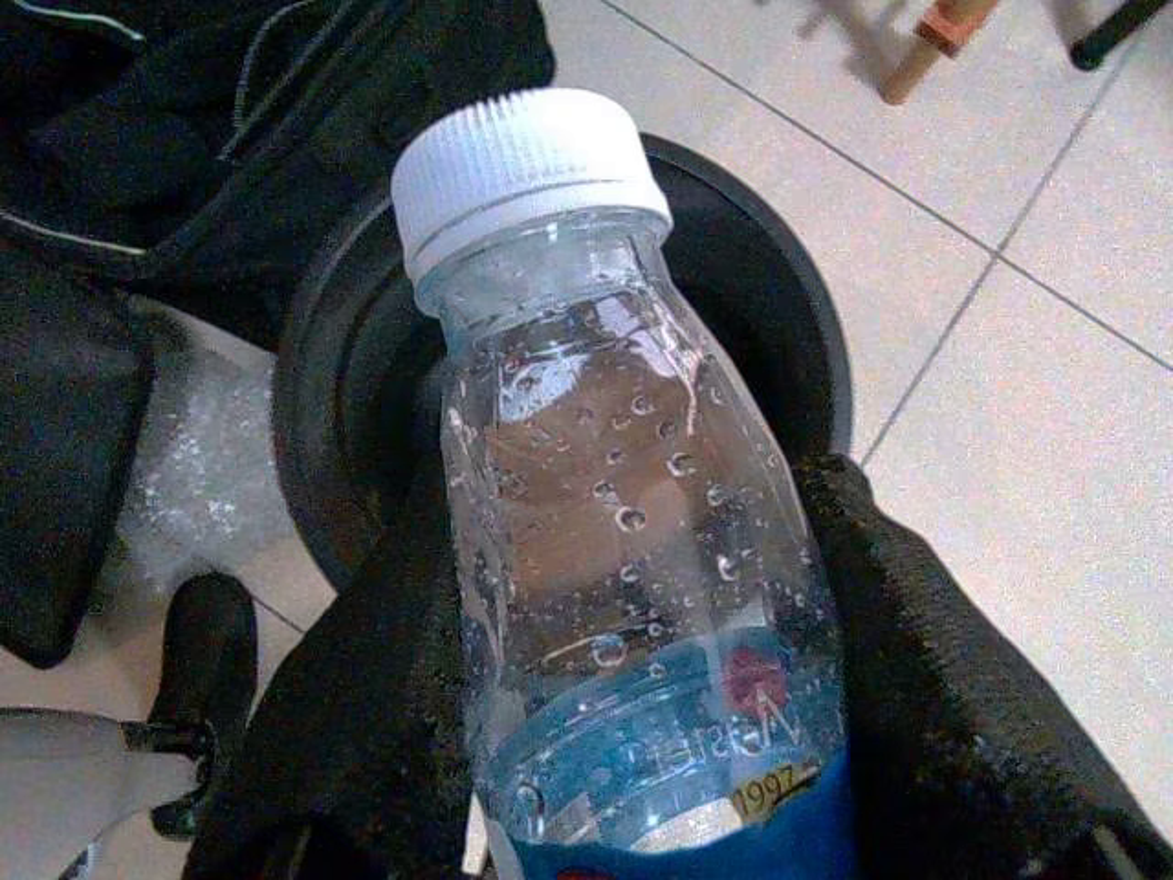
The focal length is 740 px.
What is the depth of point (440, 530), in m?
0.077
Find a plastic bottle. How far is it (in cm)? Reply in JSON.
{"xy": [624, 552], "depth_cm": 7.1}
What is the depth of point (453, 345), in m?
0.083
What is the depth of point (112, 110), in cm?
36.3
